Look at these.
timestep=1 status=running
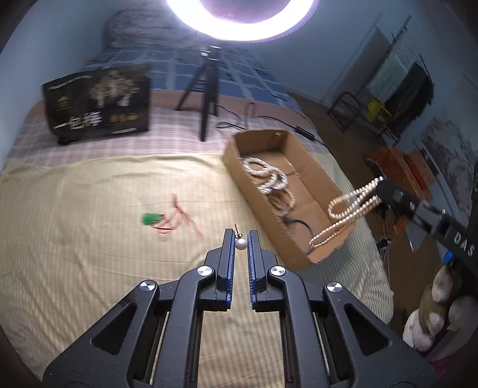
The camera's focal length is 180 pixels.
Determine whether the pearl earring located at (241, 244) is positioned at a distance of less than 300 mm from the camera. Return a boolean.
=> True
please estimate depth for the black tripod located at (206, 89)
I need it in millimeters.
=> 332 mm
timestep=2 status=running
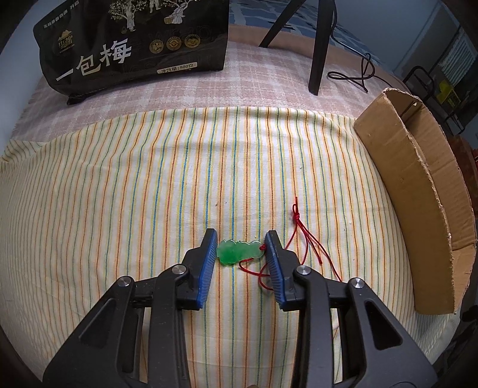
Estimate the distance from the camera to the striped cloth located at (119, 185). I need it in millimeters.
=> 121 mm
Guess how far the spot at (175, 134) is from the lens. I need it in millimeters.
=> 143 mm
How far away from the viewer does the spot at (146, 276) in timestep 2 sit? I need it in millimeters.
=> 103 mm
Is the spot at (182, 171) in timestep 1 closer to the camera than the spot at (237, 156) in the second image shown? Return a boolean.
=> False
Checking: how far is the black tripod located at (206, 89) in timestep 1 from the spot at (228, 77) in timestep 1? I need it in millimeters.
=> 453 mm
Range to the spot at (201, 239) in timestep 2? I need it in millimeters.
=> 117 mm
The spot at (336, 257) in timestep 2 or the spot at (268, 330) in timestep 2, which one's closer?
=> The spot at (268, 330) in timestep 2
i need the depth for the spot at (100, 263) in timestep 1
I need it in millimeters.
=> 185 mm
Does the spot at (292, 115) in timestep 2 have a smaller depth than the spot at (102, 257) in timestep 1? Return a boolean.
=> True
